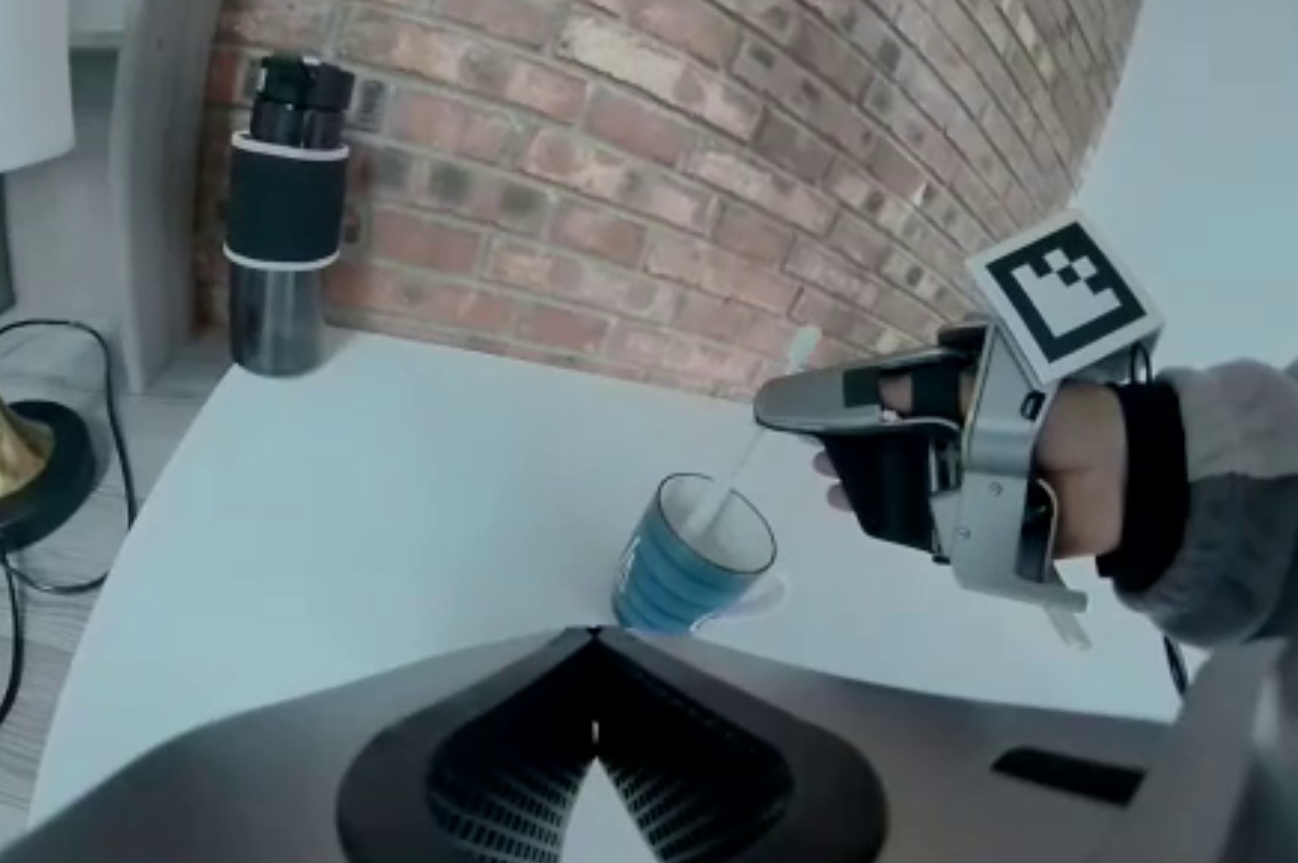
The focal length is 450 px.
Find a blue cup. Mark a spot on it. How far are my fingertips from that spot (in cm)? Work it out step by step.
Where the fingertips would meet: pixel (626, 625), depth ≈ 11.0 cm
Blue cup: pixel (692, 563), depth ≈ 21.7 cm
Forward = object depth - fingertip depth = 21.7 - 11.0 = 10.7 cm
Right of the fingertips ≈ 4.1 cm
Down from the fingertips ≈ 2.0 cm
Straight-line distance = √(forward² + right² + down²) = √(10.7² + 4.1² + 2.0²) = 11.6 cm
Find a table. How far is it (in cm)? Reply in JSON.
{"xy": [391, 498], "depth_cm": 29.8}
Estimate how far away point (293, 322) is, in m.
0.322
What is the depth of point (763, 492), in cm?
49.2
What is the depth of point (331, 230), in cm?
30.7
